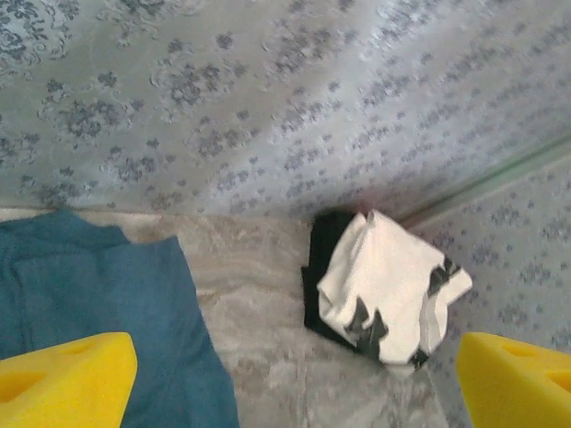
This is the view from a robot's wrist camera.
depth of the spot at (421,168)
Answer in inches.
22.7
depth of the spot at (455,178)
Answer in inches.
26.1
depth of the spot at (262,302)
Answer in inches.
20.2
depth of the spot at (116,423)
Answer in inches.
3.4
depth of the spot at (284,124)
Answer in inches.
14.3
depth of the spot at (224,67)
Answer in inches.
10.7
